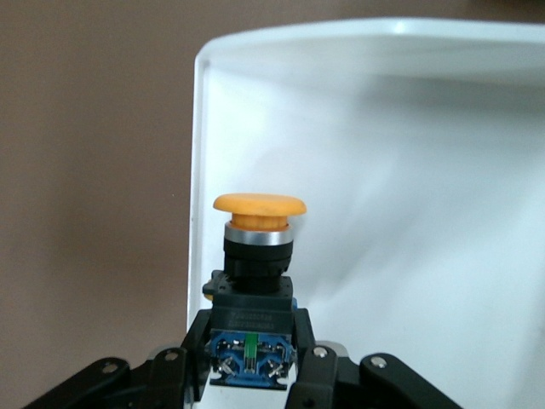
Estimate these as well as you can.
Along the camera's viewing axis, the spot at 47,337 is 448 millimeters out.
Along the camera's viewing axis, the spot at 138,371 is 115 millimeters out.
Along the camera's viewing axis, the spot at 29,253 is 425 millimeters out.
